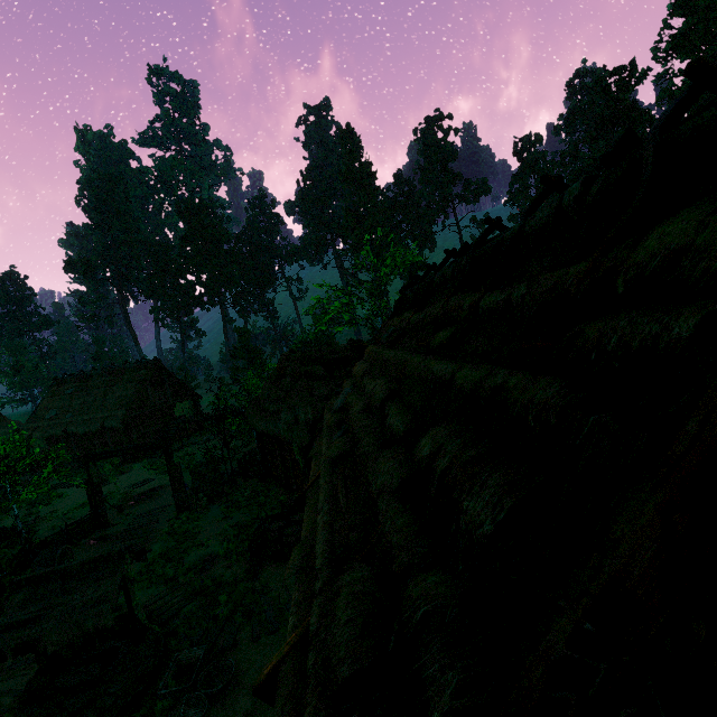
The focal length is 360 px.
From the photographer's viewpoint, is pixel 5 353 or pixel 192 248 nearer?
pixel 192 248

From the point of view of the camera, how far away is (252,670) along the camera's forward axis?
25.4ft

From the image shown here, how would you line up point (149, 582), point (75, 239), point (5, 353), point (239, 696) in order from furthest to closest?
point (75, 239)
point (5, 353)
point (149, 582)
point (239, 696)

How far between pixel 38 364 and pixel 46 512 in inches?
1981

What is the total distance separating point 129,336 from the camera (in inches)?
2995

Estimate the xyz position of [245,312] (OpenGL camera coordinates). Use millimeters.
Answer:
(-19658, 8118, -62594)

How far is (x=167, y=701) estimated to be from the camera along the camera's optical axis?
7160 millimetres

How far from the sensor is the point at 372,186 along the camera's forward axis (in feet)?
179

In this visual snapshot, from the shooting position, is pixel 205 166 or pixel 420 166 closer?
pixel 420 166

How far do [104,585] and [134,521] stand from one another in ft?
37.0

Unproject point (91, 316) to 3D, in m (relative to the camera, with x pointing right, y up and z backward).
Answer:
(-40.83, 6.42, -54.78)

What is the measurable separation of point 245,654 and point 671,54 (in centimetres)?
5585

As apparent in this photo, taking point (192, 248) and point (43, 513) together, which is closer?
point (43, 513)

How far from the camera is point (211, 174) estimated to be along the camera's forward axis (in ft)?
242

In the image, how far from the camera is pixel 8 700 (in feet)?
27.0

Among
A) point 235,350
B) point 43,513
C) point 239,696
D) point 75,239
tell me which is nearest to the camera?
point 239,696

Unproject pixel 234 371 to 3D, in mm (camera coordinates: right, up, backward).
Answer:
(-13521, -1407, -39156)

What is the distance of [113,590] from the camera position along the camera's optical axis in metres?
7.28

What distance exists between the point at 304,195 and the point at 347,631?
2489 inches

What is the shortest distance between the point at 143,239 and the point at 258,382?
49.5 metres

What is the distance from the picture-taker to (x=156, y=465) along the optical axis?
25.1 m

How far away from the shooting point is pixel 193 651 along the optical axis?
8.05m

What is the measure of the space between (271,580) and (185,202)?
59.0 m
